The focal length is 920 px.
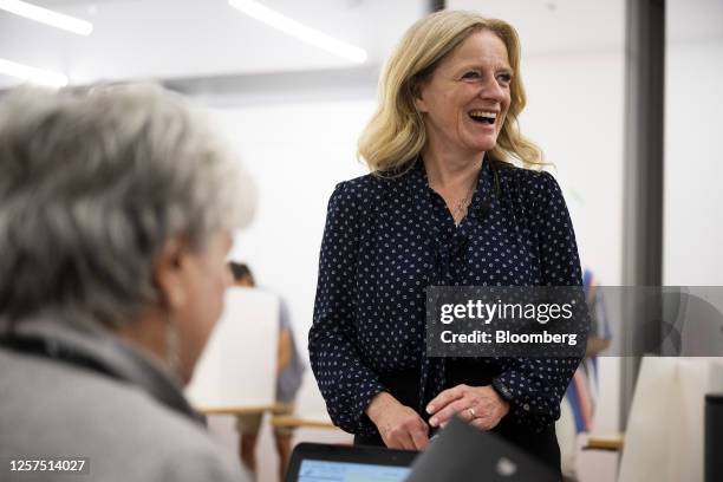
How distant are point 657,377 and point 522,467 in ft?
8.50

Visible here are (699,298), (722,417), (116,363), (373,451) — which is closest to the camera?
(116,363)

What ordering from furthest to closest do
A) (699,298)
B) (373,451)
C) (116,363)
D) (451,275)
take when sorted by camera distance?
1. (699,298)
2. (451,275)
3. (373,451)
4. (116,363)

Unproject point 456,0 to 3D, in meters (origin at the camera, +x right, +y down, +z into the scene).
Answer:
(0.45, -1.13, 4.32)

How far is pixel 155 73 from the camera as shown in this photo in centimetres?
448

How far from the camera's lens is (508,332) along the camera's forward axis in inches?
77.7

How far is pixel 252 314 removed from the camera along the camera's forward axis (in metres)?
4.29

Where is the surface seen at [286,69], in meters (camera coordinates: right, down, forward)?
(-0.36, -0.82, 4.36)

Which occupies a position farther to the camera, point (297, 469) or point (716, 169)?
point (716, 169)

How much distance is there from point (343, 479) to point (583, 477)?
294 centimetres

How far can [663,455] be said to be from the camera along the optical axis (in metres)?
3.16

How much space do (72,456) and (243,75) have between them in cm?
380

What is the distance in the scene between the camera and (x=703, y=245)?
12.9ft

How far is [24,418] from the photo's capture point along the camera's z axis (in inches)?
28.8

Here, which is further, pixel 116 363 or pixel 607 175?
pixel 607 175

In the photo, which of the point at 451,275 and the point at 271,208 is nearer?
the point at 451,275

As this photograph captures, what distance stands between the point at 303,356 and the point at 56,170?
11.6 feet

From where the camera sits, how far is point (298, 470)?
1304 millimetres

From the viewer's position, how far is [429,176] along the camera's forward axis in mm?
2012

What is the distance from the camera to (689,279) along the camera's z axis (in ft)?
12.8

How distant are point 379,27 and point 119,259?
3672mm

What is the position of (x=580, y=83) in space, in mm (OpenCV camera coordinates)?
(990, -713, 4145)

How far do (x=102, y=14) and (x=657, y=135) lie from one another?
8.78 feet
